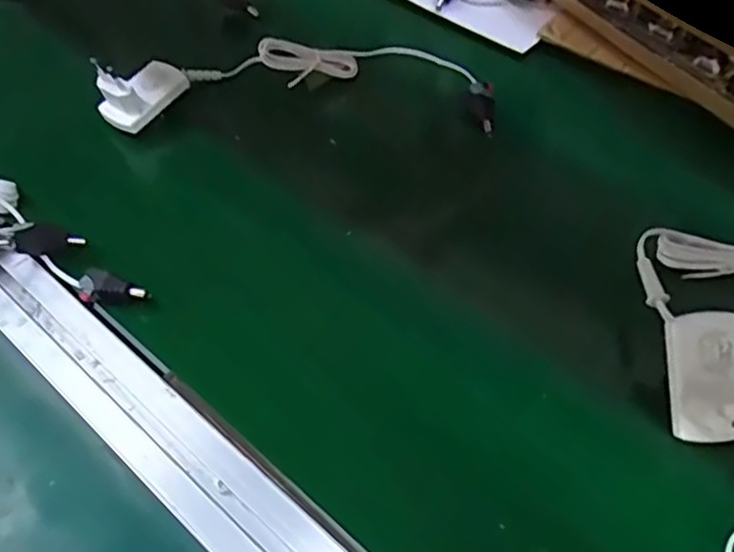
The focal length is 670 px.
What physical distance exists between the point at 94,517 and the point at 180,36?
1.642ft

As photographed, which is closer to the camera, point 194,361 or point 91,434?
point 91,434

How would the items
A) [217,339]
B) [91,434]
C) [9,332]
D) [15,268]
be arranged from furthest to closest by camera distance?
[217,339]
[15,268]
[9,332]
[91,434]

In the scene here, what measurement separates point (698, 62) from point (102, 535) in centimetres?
47.1

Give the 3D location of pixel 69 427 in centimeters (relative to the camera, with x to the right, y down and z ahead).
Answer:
(-14.4, 7.4, 32.7)

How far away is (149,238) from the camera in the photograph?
1.586 feet

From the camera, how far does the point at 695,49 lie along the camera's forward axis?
48.0cm

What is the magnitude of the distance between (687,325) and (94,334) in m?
0.305

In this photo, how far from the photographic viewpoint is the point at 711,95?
45.2 cm

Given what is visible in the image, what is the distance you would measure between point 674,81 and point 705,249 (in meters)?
0.147

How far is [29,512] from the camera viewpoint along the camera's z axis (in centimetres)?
30.9

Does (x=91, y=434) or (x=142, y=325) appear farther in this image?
(x=142, y=325)

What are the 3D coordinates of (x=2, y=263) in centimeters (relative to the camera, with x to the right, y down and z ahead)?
(-22.0, -0.8, 40.7)

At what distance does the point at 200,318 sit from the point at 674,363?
0.906 feet

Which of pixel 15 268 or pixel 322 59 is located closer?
pixel 15 268

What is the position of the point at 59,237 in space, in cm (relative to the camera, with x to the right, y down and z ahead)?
(-18.3, -2.3, 40.2)

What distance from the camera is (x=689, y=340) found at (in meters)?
0.321

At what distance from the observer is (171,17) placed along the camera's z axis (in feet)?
2.115

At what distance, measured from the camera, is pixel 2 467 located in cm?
32.2

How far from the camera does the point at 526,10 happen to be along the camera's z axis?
21.99 inches

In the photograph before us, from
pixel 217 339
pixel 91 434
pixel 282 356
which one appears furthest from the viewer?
pixel 282 356

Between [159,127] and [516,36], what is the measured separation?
0.286 m

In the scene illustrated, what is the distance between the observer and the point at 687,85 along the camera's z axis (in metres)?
0.464
